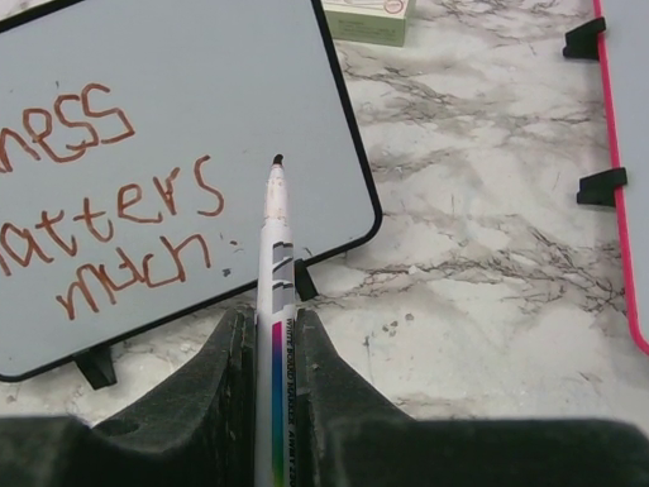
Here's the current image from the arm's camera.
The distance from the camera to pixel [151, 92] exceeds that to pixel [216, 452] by 24.6 centimeters.
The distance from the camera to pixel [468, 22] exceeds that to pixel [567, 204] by 9.8 centimeters.
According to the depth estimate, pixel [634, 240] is 37.0 centimeters from the camera.
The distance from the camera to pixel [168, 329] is 40.4 centimeters.
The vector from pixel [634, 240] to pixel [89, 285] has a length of 36.1 centimeters.
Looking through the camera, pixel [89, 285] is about 35.6 centimeters away.
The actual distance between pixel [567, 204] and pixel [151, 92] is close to 30.9 centimeters.
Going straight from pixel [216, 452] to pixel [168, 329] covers 34.9 centimeters.
